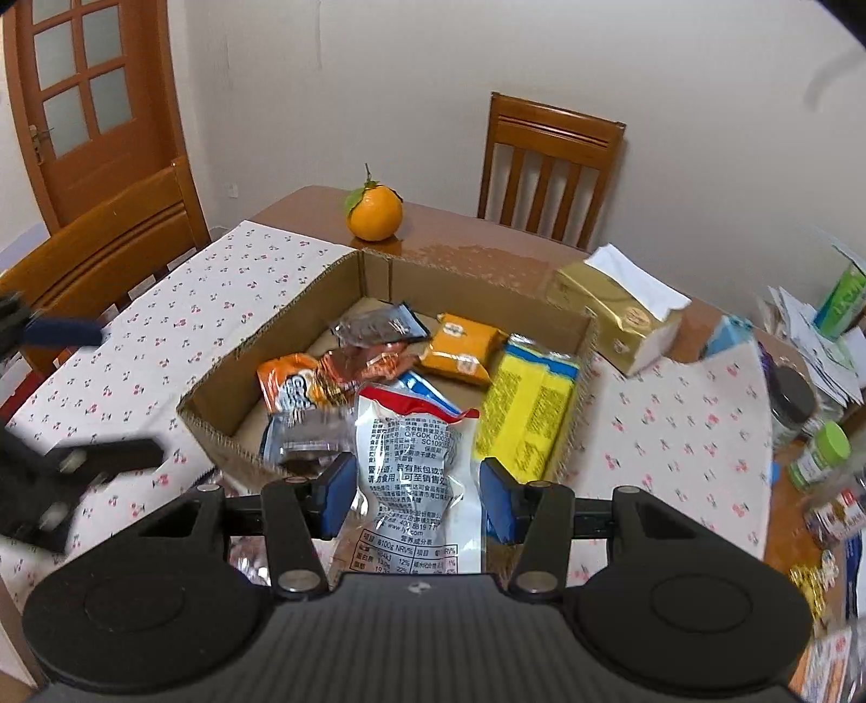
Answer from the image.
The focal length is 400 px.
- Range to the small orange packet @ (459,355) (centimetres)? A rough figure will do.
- 34 cm
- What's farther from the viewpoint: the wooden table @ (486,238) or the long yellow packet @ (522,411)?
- the wooden table
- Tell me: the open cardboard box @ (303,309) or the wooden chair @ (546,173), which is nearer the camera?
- the open cardboard box
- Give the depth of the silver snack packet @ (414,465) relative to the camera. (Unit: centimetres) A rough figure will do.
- 13 cm
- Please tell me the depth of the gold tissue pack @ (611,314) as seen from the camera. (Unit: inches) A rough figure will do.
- 15 in
